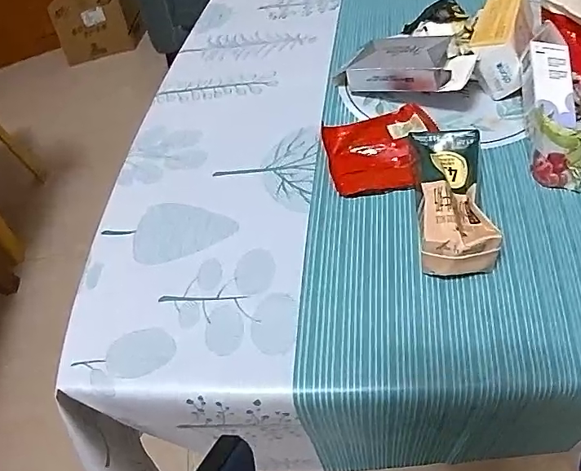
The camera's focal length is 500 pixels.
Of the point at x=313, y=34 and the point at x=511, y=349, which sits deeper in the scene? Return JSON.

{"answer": "point at x=313, y=34"}

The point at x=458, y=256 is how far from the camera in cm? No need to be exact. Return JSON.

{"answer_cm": 30}

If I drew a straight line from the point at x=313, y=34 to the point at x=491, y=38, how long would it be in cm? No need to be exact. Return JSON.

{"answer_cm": 21}

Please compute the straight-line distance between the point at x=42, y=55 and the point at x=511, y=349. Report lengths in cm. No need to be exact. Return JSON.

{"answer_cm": 257}

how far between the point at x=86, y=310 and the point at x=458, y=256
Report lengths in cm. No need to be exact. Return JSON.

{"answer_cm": 27}

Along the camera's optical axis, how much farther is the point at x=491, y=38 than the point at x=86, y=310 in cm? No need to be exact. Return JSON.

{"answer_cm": 6}

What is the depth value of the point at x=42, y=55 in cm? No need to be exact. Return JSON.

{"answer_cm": 219}

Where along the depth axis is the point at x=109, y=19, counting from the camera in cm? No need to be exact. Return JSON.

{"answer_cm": 186}

